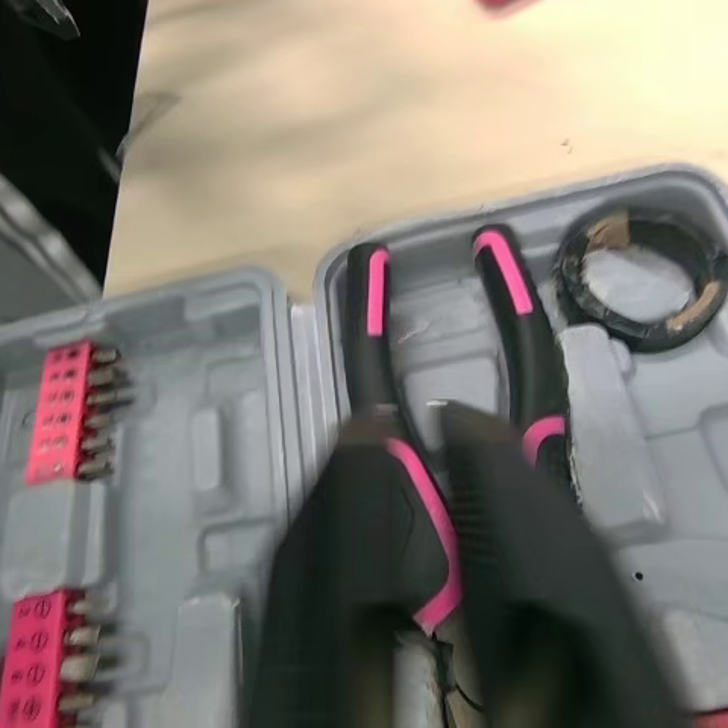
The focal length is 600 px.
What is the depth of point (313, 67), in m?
0.258
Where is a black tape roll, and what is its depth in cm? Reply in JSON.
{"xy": [616, 228], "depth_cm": 17.3}
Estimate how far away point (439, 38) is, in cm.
24.9
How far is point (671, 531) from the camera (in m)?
0.139
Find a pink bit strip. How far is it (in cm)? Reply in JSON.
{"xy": [492, 238], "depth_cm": 17.2}
